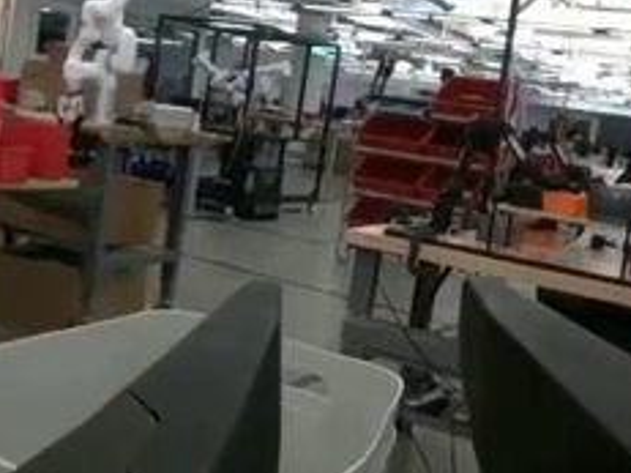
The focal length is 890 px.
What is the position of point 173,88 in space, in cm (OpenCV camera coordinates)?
(-82.7, -86.0, 503.8)

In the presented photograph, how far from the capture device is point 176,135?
3.563 metres

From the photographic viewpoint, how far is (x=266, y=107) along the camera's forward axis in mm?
5060

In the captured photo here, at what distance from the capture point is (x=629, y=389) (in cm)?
7.6

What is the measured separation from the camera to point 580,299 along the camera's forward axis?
100.93 inches

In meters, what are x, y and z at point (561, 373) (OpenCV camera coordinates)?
(0.021, 0.012, 0.079)

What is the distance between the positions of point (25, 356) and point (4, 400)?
0.020 m

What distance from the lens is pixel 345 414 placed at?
409mm

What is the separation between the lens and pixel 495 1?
4.804 metres

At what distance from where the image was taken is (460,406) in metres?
2.775

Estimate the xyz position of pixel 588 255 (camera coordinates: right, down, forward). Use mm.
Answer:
(767, 48, 2533)

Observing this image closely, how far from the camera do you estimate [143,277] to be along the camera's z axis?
143.81 inches

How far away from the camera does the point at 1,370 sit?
0.367m
